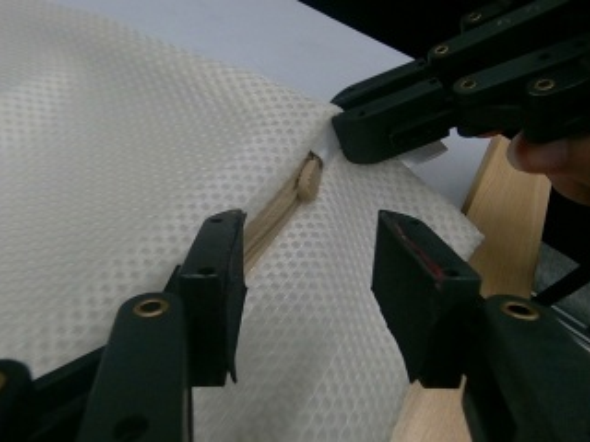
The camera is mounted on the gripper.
The range from the camera to point (343, 361) is 13.7 centimeters.
The range from the camera to point (43, 148) is 17.9 centimeters.
The range from the camera to point (424, 78) is 16.4 centimeters.
The range from the camera to point (148, 28) is 26.7 centimeters.
The range from the camera to point (24, 343) is 9.6 centimeters.
